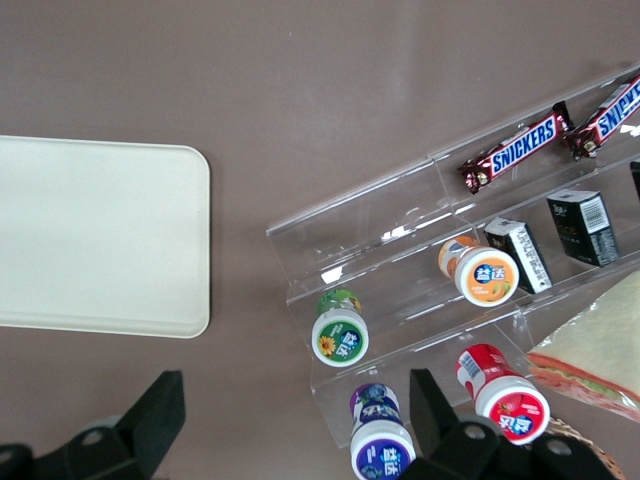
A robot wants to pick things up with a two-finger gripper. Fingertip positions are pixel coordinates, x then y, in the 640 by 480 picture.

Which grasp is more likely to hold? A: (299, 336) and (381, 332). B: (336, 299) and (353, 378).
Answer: A

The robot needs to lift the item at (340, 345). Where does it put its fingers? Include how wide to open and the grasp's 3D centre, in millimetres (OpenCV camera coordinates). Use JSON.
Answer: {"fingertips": [[303, 329], [376, 327]], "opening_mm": 75, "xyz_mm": [16, 91, 398]}

